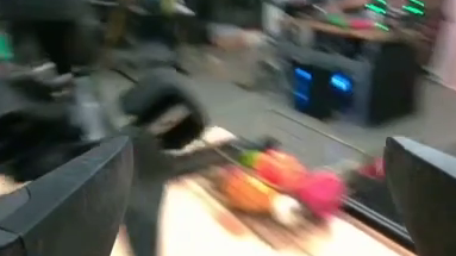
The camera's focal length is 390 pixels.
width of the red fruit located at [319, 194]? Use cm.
7.4 centimetres, roughly.
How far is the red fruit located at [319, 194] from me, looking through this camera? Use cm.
Maybe 63.7 centimetres.
